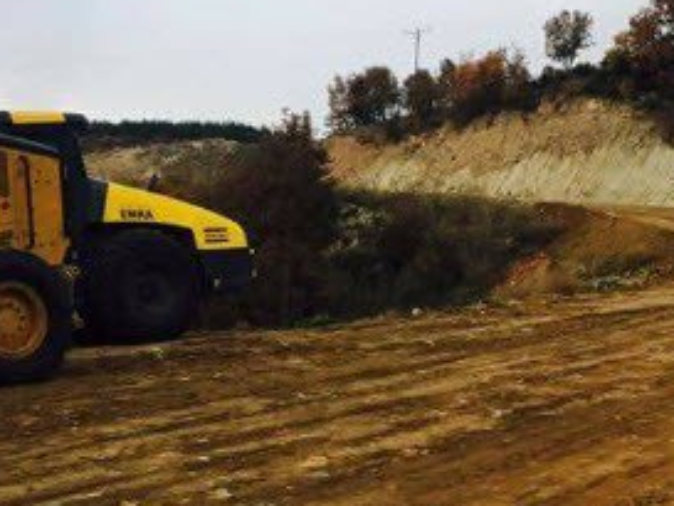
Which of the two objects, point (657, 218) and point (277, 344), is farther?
point (657, 218)

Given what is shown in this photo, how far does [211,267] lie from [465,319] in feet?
11.7

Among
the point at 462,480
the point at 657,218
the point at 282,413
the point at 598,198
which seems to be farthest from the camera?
the point at 598,198

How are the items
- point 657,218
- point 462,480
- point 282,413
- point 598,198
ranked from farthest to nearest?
point 598,198 → point 657,218 → point 282,413 → point 462,480

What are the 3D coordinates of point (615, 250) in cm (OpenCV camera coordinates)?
(785, -7, 3046)

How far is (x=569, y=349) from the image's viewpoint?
1224cm

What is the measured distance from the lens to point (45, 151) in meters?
12.0

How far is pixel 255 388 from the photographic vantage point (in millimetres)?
10406

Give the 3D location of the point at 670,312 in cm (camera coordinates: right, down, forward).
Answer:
(475, 85, 1536)

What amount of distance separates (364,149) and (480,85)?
1204 cm

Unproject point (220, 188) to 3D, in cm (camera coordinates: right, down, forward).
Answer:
(-357, -200, 3508)

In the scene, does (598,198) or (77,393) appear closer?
(77,393)

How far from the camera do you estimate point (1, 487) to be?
7.17 meters

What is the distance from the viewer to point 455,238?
3660cm

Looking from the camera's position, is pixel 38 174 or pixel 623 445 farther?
pixel 38 174

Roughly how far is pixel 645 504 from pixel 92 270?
837 cm

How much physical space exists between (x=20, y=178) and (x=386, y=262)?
25995 millimetres

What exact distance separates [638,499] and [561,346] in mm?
6005

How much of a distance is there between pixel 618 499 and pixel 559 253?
91.6 feet

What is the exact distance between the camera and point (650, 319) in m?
14.6

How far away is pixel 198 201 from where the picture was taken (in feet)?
113

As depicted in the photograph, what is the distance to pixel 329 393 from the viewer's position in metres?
10.0

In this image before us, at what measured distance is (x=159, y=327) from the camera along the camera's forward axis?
1367 cm
